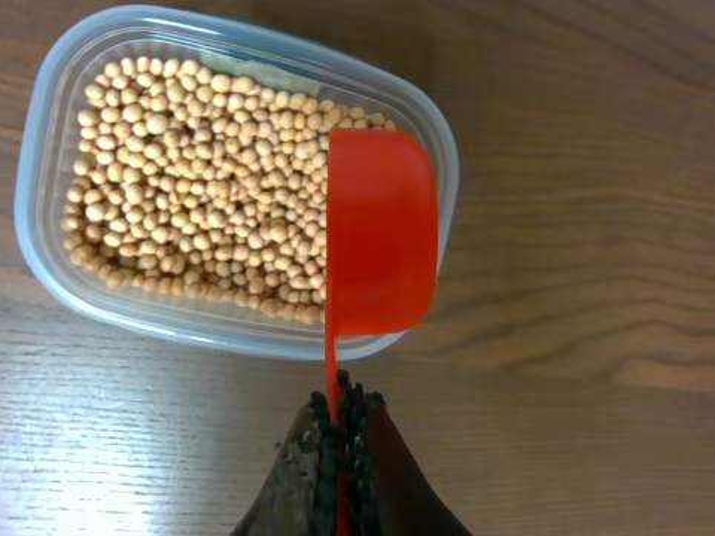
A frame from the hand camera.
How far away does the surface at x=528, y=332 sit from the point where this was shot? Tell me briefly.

The z-distance from the camera to the surface at x=528, y=332 is 301 mm.

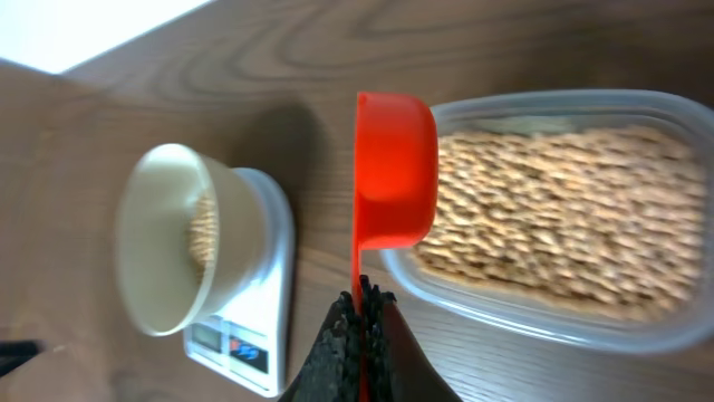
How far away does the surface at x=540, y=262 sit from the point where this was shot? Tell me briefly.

The z-distance from the camera to the surface at x=540, y=262 is 195 mm.

